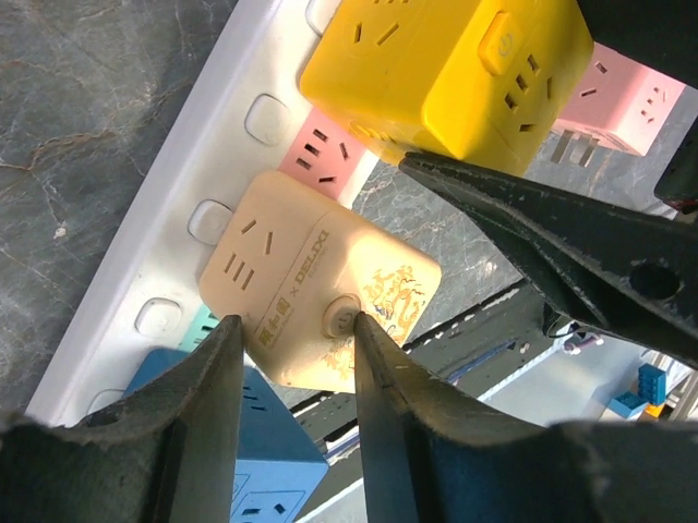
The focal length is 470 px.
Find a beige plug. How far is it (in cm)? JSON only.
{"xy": [308, 266], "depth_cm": 13.9}
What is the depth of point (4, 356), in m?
0.183
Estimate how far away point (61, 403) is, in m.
0.175
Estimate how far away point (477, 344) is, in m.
0.402
